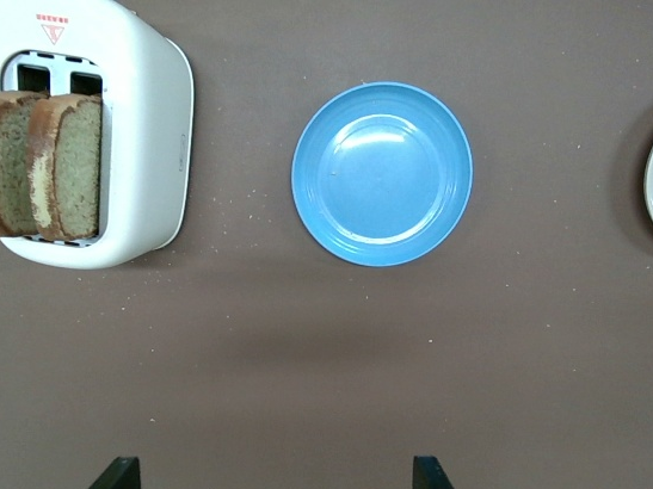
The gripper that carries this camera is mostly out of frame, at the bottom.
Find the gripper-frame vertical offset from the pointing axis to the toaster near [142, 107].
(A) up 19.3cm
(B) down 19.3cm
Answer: (A)
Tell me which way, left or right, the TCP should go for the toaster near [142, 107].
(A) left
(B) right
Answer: (A)
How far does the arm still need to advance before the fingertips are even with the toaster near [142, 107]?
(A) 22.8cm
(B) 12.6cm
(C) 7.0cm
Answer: (A)
